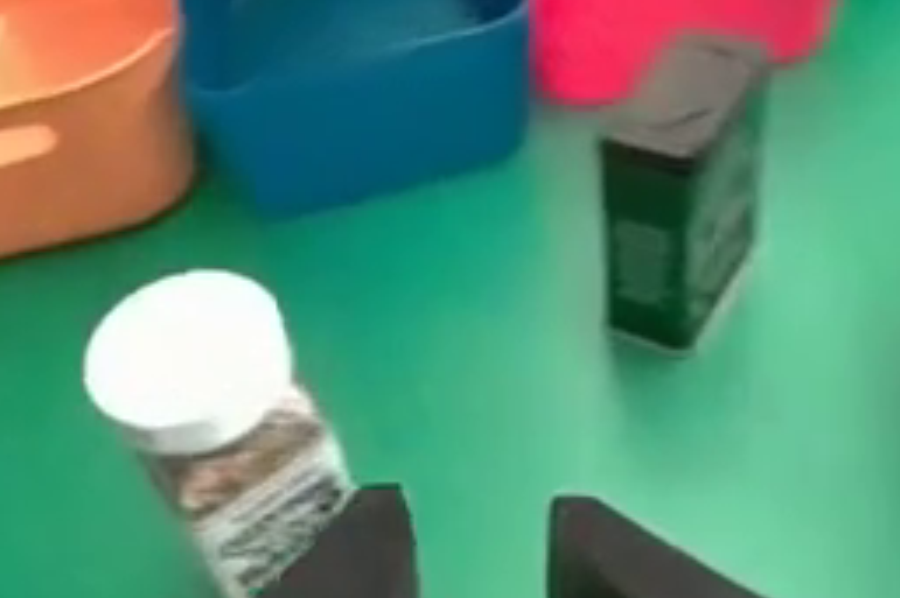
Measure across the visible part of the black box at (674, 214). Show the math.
Physical size ≈ 9.7 cm
Edge pixels: (660, 349), (694, 36)
Size in the image = √((694 - 660)² + (349 - 36)²) = 315 px
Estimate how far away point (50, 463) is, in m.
0.384
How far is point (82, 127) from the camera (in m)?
0.398
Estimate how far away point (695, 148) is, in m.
0.307
